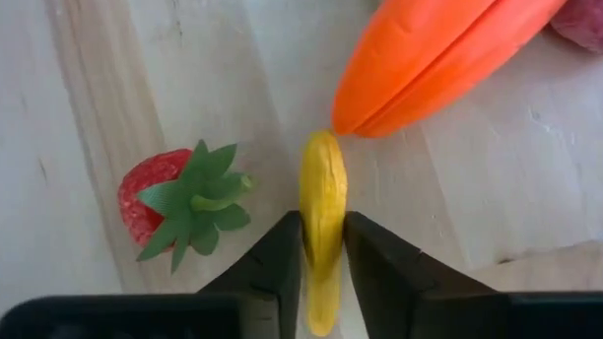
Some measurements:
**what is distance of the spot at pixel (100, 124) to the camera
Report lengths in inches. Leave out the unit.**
4.7

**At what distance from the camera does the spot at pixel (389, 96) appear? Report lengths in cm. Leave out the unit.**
7.9

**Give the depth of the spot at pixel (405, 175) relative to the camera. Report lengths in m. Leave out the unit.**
0.104

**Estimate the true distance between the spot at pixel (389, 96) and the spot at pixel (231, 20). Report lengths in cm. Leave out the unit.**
6.9

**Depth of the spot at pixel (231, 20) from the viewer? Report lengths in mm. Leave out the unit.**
115

